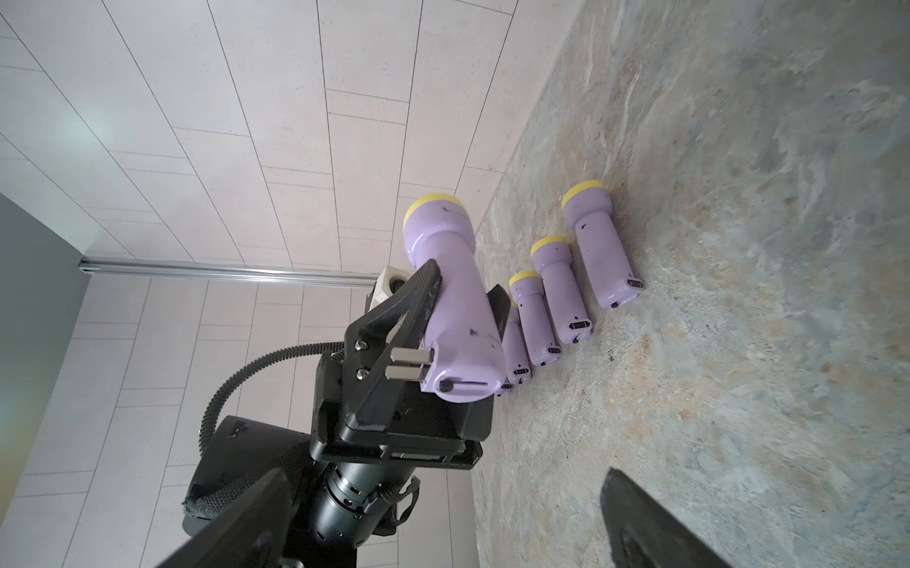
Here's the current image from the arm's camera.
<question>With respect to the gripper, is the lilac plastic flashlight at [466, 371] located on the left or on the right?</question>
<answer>right</answer>
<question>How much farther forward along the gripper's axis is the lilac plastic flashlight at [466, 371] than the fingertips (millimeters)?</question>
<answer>56 millimeters</answer>
